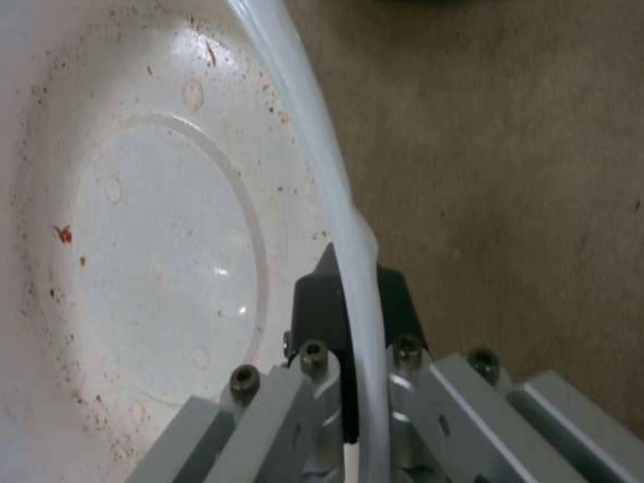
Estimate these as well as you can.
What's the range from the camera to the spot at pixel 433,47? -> approximately 69.8 cm
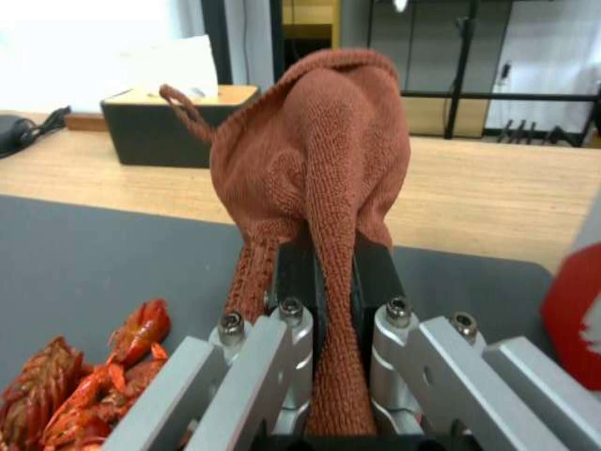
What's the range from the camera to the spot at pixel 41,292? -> approximately 33.0 cm
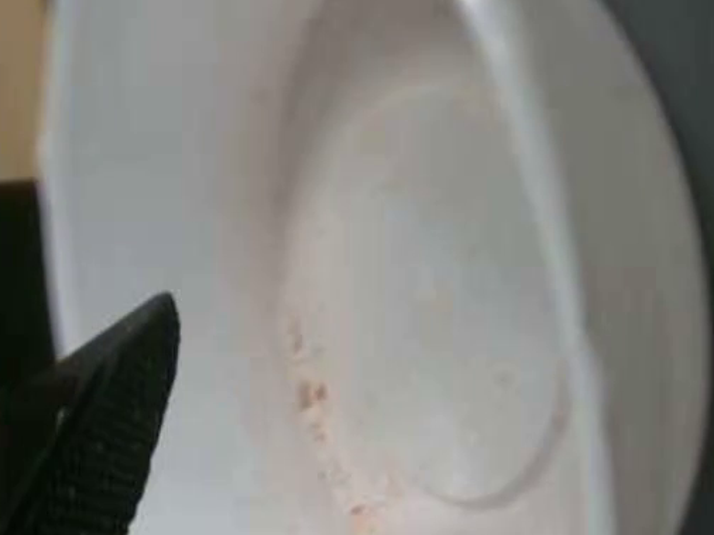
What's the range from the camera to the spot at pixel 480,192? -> approximately 24.5 cm
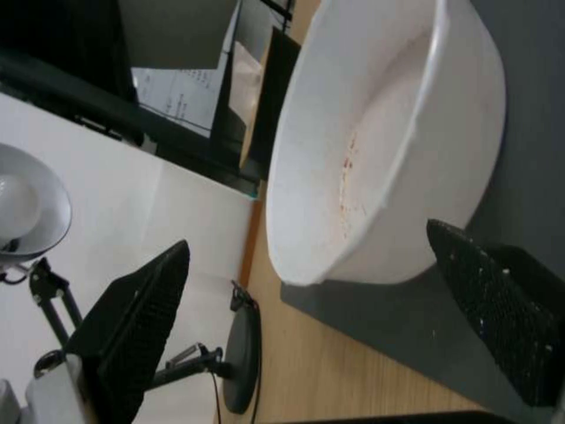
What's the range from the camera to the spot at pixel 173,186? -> approximately 62.7 cm
